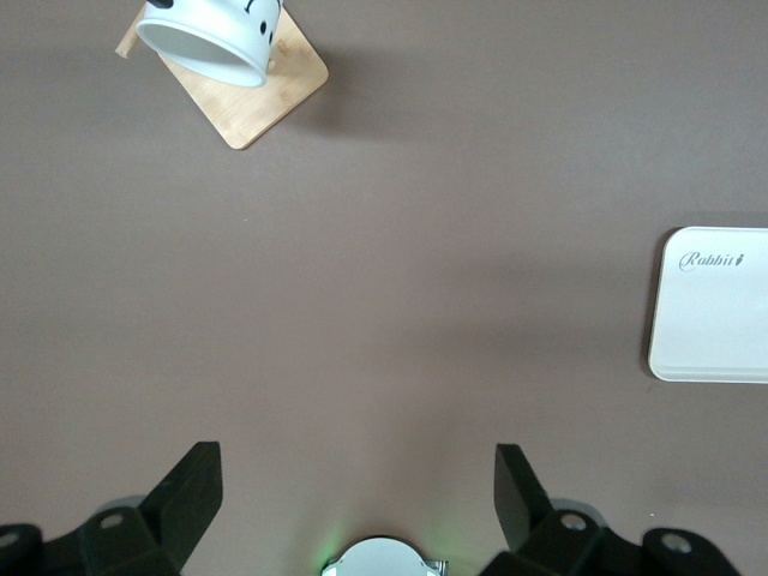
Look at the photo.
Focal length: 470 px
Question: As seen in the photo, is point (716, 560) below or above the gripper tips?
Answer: below

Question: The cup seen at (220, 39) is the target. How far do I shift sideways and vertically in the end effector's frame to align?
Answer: left by 0.106 metres, then up by 0.223 metres

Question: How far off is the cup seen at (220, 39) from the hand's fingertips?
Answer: 0.302 metres

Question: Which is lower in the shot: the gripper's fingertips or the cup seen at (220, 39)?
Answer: the gripper's fingertips

